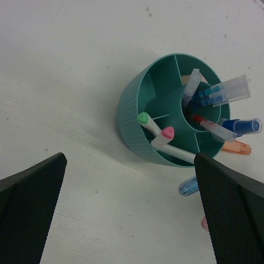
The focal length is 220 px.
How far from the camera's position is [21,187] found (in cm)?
9.7

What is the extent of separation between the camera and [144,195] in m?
0.341

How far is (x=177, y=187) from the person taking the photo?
36.6cm

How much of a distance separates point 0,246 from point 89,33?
1.040 ft

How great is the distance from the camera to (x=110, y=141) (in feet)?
1.078

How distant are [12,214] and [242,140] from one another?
44.7cm

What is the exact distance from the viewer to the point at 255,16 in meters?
0.493

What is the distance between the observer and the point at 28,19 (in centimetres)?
29.9

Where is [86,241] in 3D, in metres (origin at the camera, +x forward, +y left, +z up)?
(0.301, 0.065, -0.154)

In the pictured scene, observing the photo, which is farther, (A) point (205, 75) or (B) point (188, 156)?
(A) point (205, 75)

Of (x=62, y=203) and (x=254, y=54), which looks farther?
(x=254, y=54)

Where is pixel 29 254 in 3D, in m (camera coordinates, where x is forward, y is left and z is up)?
(0.104, 0.049, -0.059)

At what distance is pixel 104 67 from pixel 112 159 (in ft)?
0.467

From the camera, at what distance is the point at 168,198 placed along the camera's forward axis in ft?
1.173

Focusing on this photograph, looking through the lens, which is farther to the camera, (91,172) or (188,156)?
(91,172)

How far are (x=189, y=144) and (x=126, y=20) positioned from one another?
235mm

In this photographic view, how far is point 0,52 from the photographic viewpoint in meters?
0.283
